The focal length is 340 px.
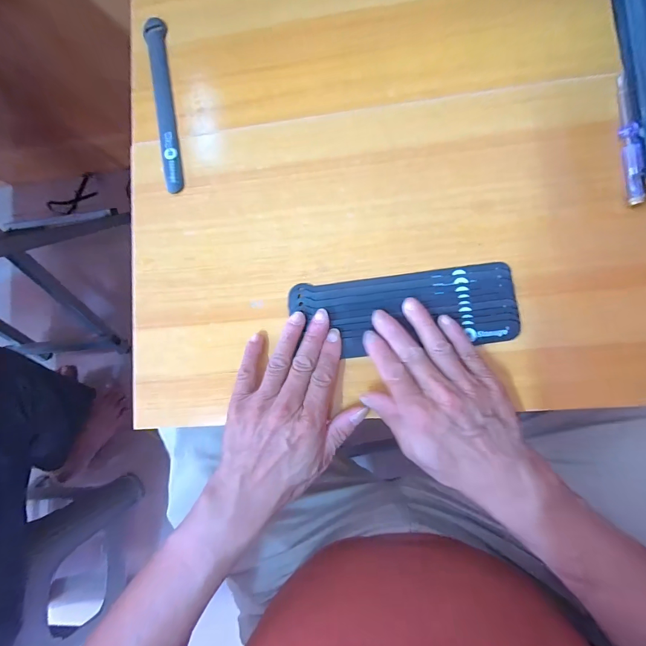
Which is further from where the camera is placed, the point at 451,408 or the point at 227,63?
the point at 227,63

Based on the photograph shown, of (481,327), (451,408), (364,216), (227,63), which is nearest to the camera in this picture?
(451,408)

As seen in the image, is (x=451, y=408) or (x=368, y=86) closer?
(x=451, y=408)

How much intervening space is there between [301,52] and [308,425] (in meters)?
0.399

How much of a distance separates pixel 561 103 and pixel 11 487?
0.859 metres

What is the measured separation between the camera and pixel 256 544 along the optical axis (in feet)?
1.163

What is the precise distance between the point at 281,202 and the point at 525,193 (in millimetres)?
232

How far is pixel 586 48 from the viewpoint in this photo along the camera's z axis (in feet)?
1.047

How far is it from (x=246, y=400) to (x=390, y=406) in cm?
12.6

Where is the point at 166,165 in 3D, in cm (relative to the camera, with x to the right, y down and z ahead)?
(-16.4, -16.5, 36.0)

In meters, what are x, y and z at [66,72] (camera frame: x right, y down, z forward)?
(-0.669, -0.654, 0.899)

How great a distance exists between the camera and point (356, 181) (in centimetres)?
33.9

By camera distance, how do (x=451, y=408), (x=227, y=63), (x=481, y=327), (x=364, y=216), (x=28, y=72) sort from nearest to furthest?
(x=451, y=408) → (x=481, y=327) → (x=364, y=216) → (x=227, y=63) → (x=28, y=72)

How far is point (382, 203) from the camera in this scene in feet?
1.097

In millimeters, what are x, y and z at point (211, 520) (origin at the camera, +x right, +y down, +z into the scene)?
(-90, 160, 278)

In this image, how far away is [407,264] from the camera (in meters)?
0.325

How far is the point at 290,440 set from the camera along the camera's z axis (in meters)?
0.279

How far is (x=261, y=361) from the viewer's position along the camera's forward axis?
1.050 ft

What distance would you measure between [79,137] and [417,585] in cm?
126.4

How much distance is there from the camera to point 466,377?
0.897 feet

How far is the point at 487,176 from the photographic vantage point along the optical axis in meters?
0.320

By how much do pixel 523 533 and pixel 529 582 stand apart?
59 mm

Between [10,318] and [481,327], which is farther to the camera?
[10,318]
